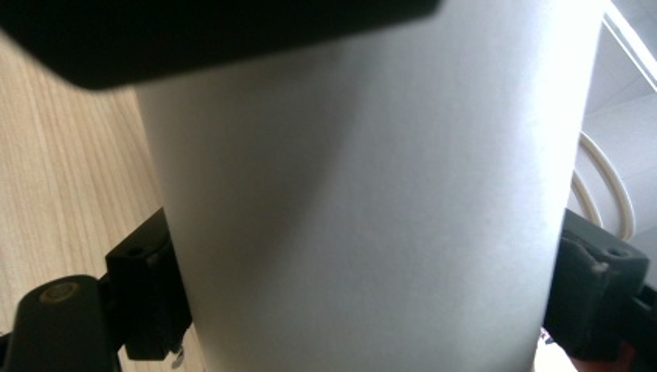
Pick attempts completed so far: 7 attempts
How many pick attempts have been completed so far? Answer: So far, 7 attempts have been completed.
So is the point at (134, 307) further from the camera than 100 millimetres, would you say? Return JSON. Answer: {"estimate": false}
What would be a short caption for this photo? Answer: Close-up from a robot gripper camera
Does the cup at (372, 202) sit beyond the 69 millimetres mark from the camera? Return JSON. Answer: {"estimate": false}
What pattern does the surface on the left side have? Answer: Light wood grain
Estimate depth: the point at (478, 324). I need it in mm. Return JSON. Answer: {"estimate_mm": 56}
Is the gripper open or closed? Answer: Open
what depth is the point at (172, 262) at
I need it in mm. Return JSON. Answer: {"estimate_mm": 69}
